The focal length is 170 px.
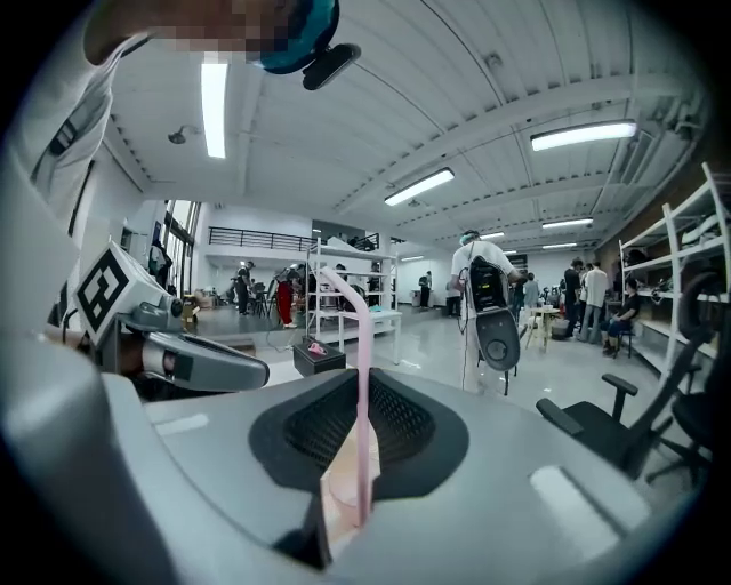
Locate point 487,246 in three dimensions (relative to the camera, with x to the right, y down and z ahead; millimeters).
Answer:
(1055, -347, 1295)

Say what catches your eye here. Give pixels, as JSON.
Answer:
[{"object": "pink straw", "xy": [361, 434]}, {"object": "pink cup", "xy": [339, 491]}]

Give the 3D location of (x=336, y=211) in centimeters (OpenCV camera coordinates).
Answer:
(-64.4, -166.4, 365.7)

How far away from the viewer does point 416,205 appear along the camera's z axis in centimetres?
280.2

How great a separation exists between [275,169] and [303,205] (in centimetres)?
120.9

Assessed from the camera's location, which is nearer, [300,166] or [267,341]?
[300,166]

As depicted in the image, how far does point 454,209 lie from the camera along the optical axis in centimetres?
350.5

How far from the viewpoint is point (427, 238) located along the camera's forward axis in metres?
5.160

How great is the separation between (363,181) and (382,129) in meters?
1.129

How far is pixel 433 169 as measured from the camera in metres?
2.264

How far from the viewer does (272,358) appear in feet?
8.241

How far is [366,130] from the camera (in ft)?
5.351

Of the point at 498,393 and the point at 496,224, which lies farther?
the point at 496,224

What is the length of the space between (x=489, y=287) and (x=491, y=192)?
275.0 centimetres

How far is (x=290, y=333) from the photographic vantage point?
3.243 metres

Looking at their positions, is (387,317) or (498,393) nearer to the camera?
(498,393)

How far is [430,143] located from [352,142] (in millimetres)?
981

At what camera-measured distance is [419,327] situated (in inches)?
174.27
